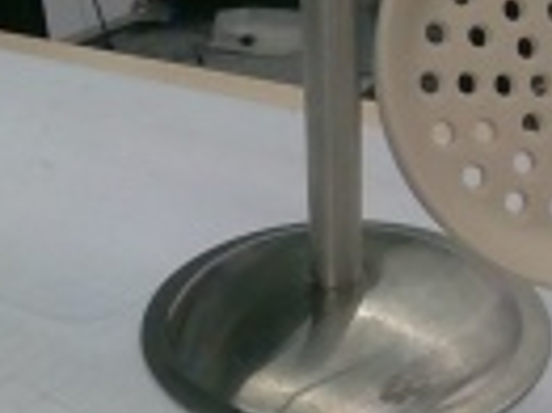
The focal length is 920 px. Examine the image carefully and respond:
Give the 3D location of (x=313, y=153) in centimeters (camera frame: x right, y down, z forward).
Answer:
(1.1, -1.7, 31.8)

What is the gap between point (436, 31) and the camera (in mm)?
238

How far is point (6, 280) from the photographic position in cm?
38.4

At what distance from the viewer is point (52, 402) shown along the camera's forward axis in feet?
1.011

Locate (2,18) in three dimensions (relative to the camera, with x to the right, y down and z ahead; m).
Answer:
(-0.480, -0.327, 1.579)

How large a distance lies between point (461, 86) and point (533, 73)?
0.67 inches

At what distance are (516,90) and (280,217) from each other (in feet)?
0.639

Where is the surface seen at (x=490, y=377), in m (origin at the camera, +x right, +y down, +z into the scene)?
(0.068, 0.056, 0.305)

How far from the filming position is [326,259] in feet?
1.094

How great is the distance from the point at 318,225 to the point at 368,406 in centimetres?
6.8

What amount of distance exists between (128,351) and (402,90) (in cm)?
15.4

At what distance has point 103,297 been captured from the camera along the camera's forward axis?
0.369m

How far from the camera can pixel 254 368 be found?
1.026 feet

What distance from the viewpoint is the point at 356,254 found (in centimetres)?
33.4

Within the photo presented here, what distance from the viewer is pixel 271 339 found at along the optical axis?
326 millimetres

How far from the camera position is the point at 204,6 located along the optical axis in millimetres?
3035
